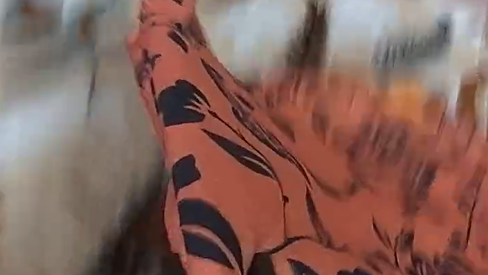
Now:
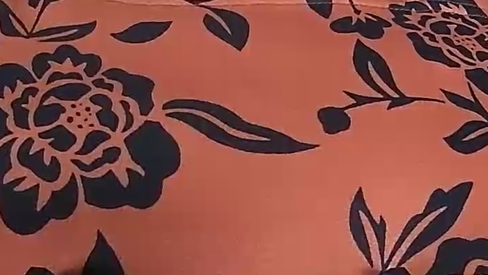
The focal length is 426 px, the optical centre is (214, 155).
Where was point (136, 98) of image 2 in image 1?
hidden
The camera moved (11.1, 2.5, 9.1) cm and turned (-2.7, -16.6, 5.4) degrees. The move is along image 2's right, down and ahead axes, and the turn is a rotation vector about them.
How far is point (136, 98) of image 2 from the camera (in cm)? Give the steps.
Same point in image 1: hidden, so can't triangulate
Estimated depth ≈ 14.6 cm
